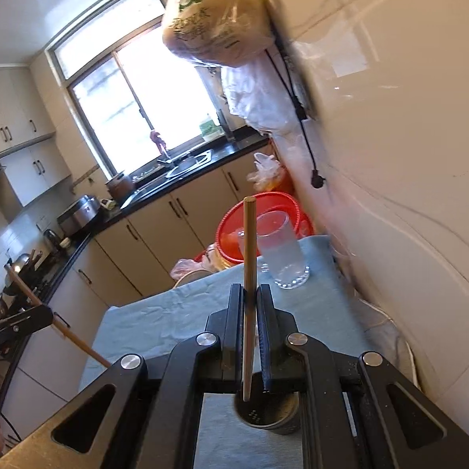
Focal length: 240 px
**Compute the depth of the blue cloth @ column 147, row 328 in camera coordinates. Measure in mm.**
569 millimeters

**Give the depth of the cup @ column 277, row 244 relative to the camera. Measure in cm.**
44.9 centimeters

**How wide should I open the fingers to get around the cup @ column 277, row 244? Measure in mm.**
73 millimeters

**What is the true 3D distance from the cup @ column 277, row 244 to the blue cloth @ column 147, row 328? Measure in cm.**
41.4 centimeters

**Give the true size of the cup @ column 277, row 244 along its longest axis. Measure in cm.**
17.0 centimeters

